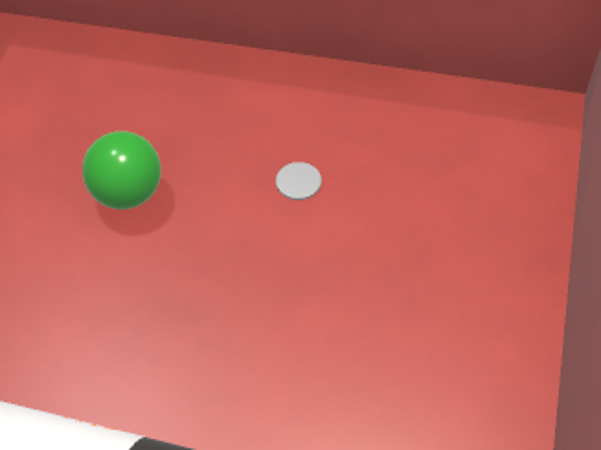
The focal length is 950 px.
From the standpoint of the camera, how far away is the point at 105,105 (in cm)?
56.5

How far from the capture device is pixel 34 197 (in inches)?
20.76

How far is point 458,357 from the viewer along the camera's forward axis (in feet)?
1.543

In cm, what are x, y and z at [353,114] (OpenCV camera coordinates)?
(3.0, -6.4, 55.7)

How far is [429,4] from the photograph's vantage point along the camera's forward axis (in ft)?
1.742

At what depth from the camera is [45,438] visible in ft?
1.094

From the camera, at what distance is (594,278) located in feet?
1.371

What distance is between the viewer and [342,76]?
0.574m

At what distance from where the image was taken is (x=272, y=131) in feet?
1.808

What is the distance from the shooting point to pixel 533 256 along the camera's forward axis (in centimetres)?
50.2
